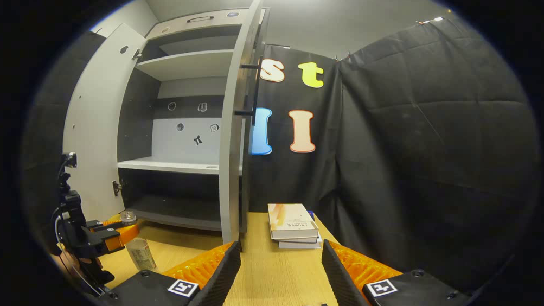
The distance between the camera and the point at column 299, row 62 comes out to 107 cm.
In the comparison between the point at column 269, row 109 and the point at column 192, row 236, the closer to the camera is the point at column 192, row 236.
The camera is separated from the point at column 198, row 192 by 77 cm.
The distance from the camera to the point at column 301, row 258 is 49 cm.
The 3D distance between the point at column 269, row 109 and the point at column 299, row 62 comes to 51 cm.
